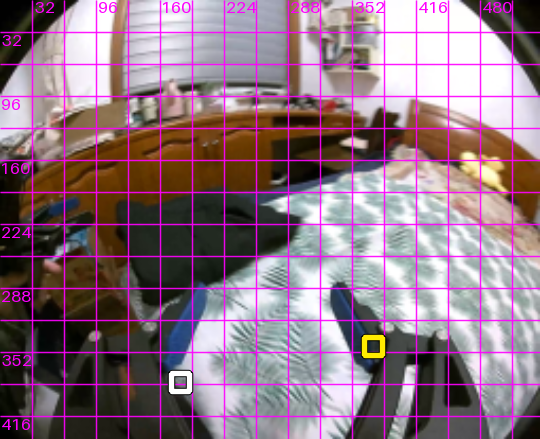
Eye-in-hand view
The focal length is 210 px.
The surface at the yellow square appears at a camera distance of 2.6 in.
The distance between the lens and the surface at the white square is 5.3 in.
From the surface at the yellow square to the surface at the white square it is 6.2 in.
